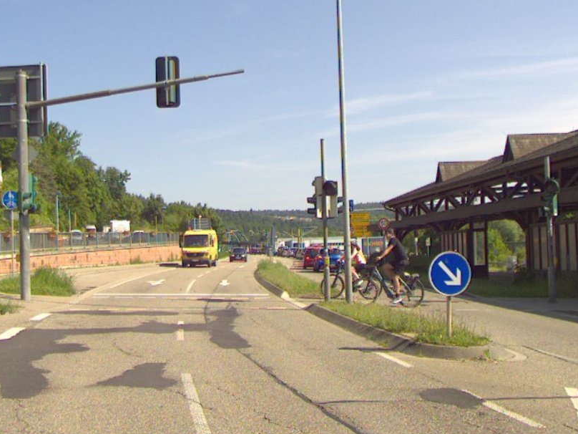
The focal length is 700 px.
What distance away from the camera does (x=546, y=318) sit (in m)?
15.2

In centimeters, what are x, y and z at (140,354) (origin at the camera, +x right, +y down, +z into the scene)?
(-207, 184, 955)

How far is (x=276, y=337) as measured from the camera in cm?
1163

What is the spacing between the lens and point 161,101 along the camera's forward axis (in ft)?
61.9

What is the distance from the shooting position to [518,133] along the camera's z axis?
36226 mm

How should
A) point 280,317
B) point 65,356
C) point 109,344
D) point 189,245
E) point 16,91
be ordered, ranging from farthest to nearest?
point 189,245 > point 16,91 > point 280,317 > point 109,344 > point 65,356

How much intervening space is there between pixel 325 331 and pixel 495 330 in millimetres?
2987

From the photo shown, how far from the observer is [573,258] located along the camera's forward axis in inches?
947

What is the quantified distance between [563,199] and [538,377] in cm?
1851

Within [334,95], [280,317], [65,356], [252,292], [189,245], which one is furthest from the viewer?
[189,245]

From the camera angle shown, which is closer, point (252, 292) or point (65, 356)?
point (65, 356)

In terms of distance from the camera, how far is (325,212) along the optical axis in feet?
64.6

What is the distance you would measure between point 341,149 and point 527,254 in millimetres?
13146

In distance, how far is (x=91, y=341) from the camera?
1045cm

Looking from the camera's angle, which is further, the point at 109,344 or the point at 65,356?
the point at 109,344

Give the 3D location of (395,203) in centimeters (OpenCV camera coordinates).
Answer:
(704, -90, 5019)

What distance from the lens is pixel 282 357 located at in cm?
943

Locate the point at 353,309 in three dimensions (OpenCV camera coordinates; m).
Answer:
(1.19, 1.75, 14.21)

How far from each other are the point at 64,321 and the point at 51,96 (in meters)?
7.67

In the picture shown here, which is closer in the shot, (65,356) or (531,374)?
(531,374)

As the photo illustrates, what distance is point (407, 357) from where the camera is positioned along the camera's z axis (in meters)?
10.0

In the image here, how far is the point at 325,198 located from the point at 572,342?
29.8 ft

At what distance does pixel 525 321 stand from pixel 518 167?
1705 cm
